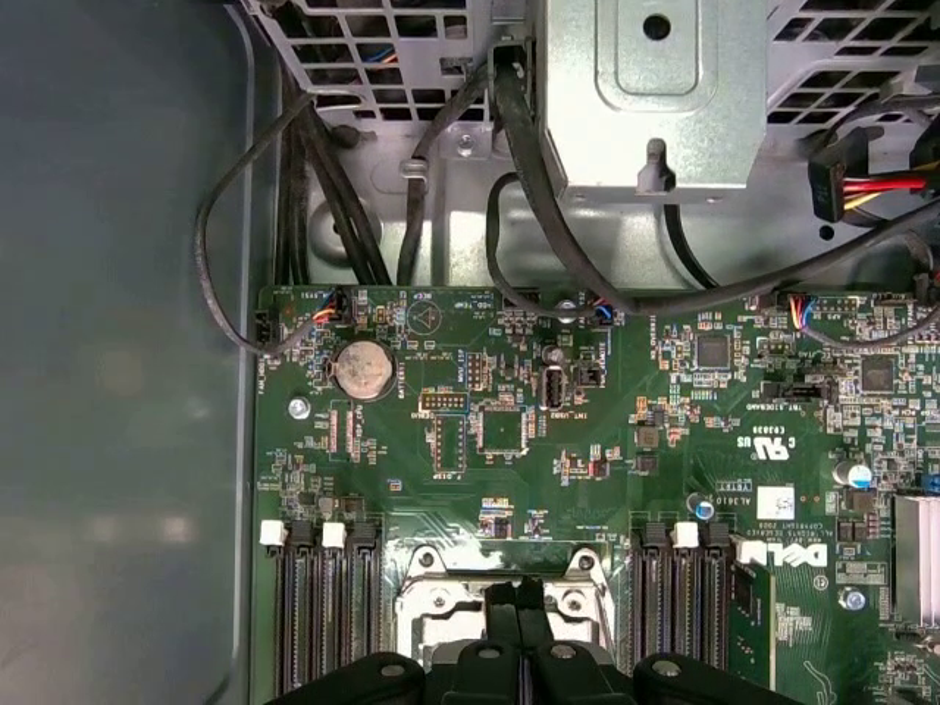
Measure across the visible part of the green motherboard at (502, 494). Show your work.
Real span ≈ 23.5 cm
Edges: (255, 494), (930, 496)
Span in pixels = sqrt((930 - 255)^2 + (496 - 494)^2) = 675 px
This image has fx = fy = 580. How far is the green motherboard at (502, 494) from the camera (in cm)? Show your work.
Depth = focal length * real span / span in pixels = 580 * 23.5 / 675 = 20.2 cm
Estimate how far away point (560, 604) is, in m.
0.197
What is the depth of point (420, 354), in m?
0.207
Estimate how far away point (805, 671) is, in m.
0.201
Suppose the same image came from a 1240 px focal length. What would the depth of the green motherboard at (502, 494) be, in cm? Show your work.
Depth = focal length * real span / span in pixels = 1240 * 23.5 / 675 = 43.2 cm
